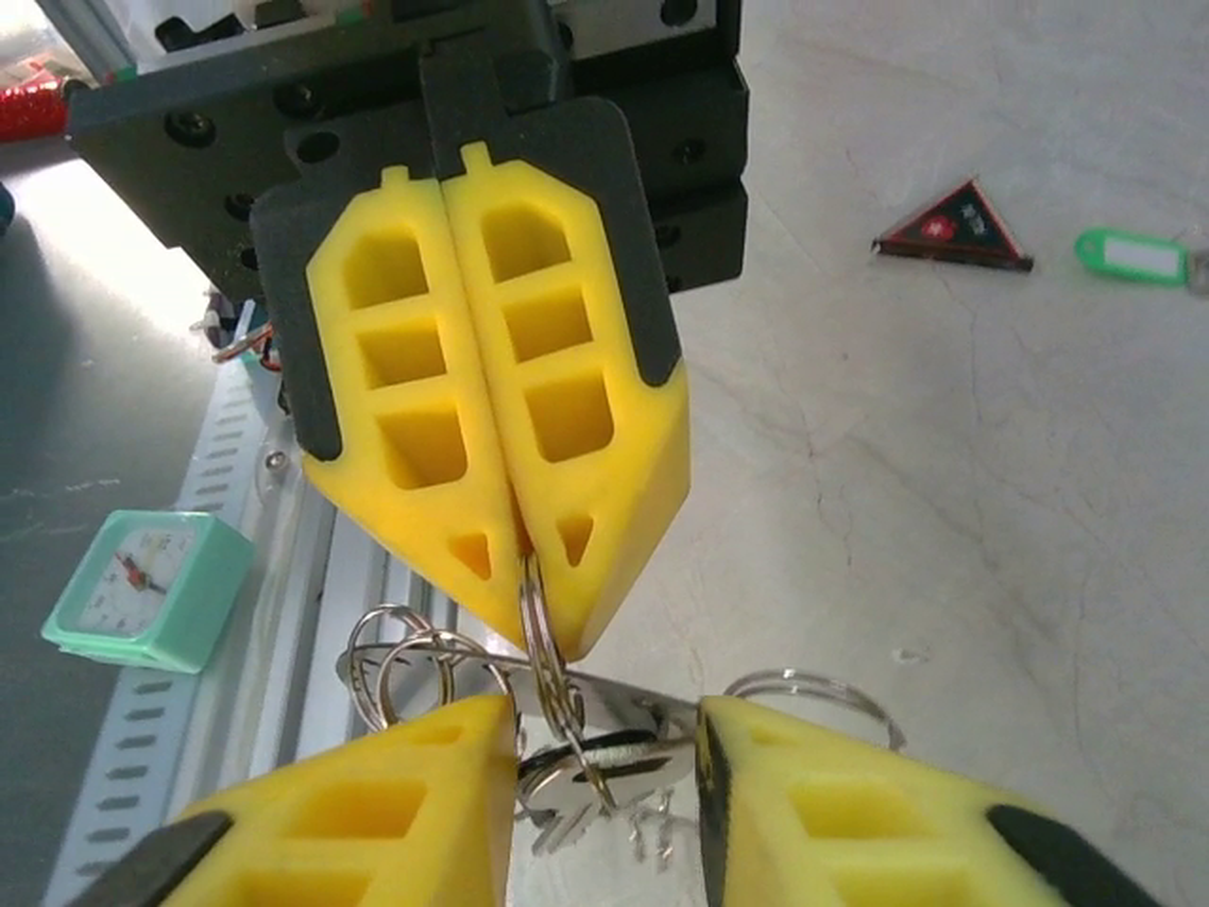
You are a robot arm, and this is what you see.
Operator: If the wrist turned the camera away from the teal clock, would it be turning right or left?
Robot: right
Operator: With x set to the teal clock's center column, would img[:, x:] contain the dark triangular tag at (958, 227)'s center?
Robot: yes
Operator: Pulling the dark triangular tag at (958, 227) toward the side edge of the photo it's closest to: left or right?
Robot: right
